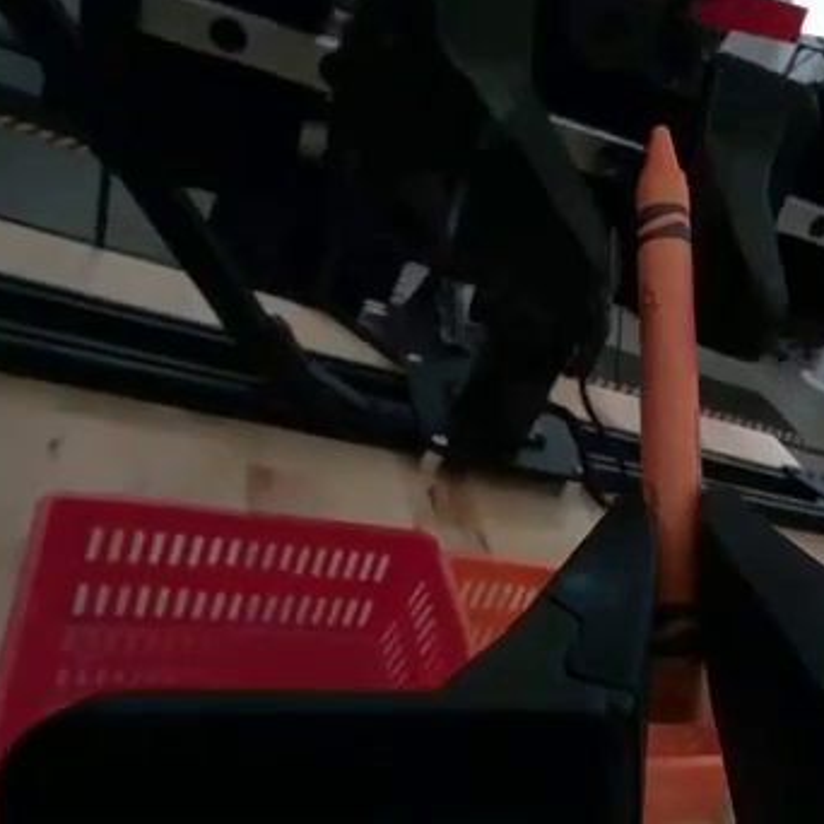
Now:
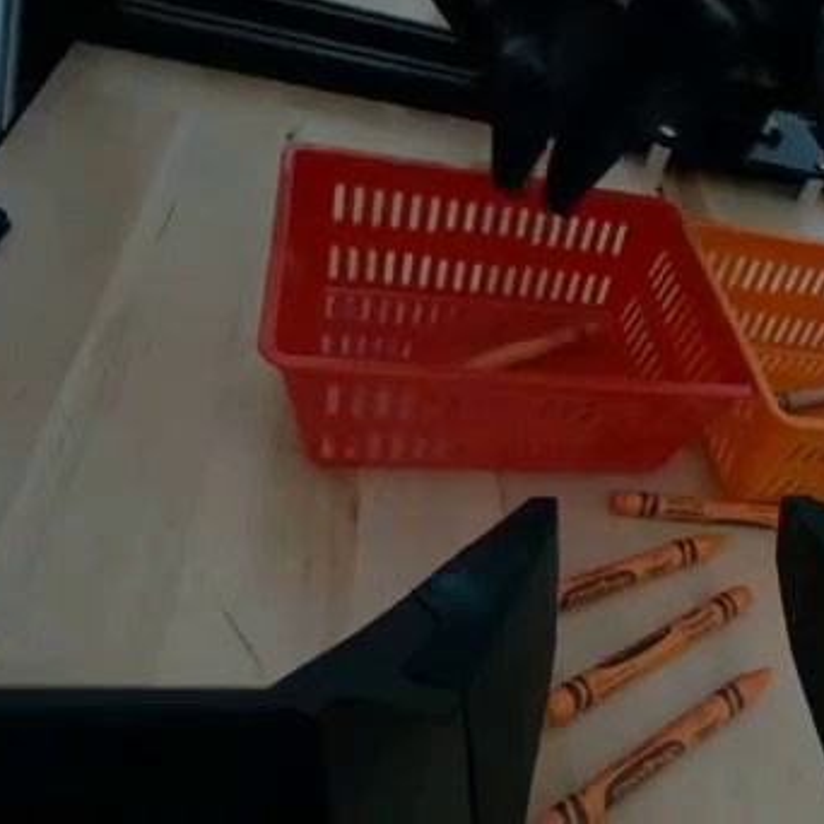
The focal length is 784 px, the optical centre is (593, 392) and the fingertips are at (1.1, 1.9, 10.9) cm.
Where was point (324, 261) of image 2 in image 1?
[70, 599]
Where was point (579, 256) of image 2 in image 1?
[341, 583]
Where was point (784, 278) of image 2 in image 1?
[529, 598]
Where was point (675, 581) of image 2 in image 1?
out of view
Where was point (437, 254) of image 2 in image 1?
[195, 586]
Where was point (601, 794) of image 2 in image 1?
out of view
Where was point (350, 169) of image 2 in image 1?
[110, 513]
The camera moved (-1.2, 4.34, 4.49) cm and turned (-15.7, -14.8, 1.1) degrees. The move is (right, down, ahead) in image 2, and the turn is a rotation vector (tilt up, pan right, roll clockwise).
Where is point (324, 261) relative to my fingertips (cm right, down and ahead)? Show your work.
Same point in image 1: (70, 599)
Lens distortion: small
With the camera's turn undone = (70, 599) rotated by (15.7, 14.8, -1.1) degrees = (338, 374)
Disparity in y = 374 - 261 = 113 px
Pixels from centre = 374 - 392 = -18 px
Depth = (focal length × move down - pixels from centre × move ahead) / disparity = (784 × 4.34 - (-18) × 4.49) / 113 = (3402.56 - (-80.82)) / 113 = 3483.38 / 113 = 30.8 cm
Right of the camera = (x - centre x) × depth / focal length = (324 - 593) × 30.8 / 784 = -10.6 cm
Down from the camera = (y - centre y) × depth / focal length = (261 - 392) × 30.8 / 784 = -5.1 cm
From the fingertips = (right, down, depth) - fingertips = (-10.6, -5.1, 30.8) - (1.1, 1.9, 10.9) = (-11.7, -7.0, 19.9) cm
Is that point where the fingertips would close? no
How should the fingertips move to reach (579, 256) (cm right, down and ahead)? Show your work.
Same point in image 1: (341, 583)
Lens distortion: small
With the camera's turn undone = (341, 583) rotated by (15.7, 14.8, -1.1) degrees = (558, 362)
Disparity in y = 362 - 256 = 106 px
Pixels from centre = 362 - 392 = -30 px
Depth = (focal length × move down - pixels from centre × move ahead) / disparity = (784 × 4.34 - (-30) × 4.49) / 106 = (3402.56 - (-134.7)) / 106 = 3537.26 / 106 = 33.4 cm
Right of the camera = (x - centre x) × depth / focal length = (579 - 593) × 33.4 / 784 = -0.6 cm
Down from the camera = (y - centre y) × depth / focal length = (256 - 392) × 33.4 / 784 = -5.8 cm
From the fingertips = (right, down, depth) - fingertips = (-0.6, -5.8, 33.4) - (1.1, 1.9, 10.9) = (-1.7, -7.7, 22.5) cm
Is that point where the fingertips would close? no
